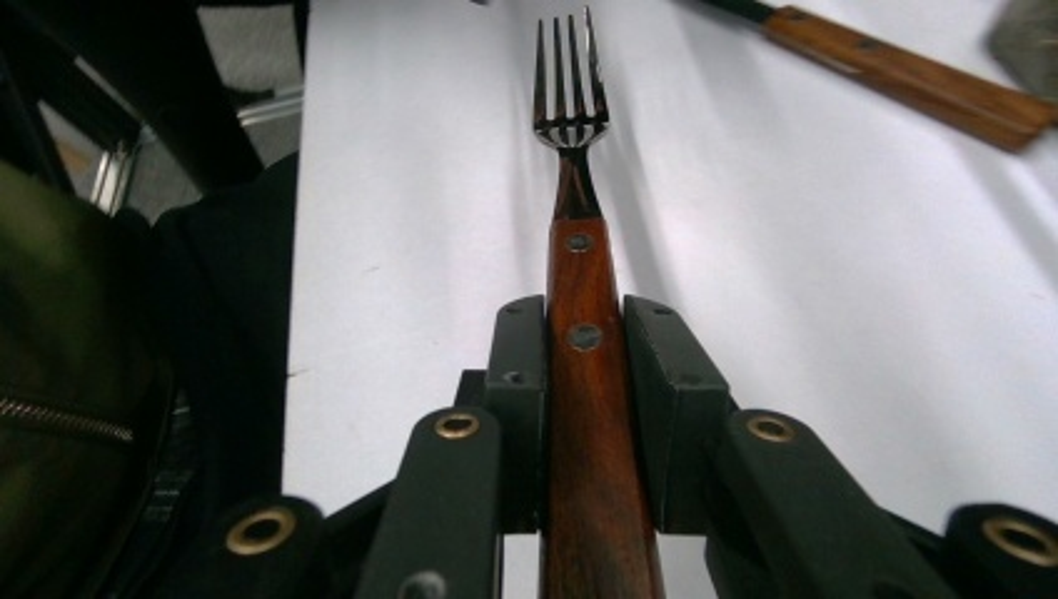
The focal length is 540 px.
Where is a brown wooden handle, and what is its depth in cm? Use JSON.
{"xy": [996, 113], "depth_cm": 17.3}
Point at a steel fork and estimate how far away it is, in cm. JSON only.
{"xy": [575, 200], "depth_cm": 16.2}
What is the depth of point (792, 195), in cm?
18.4
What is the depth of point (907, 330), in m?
0.158
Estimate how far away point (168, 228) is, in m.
0.298
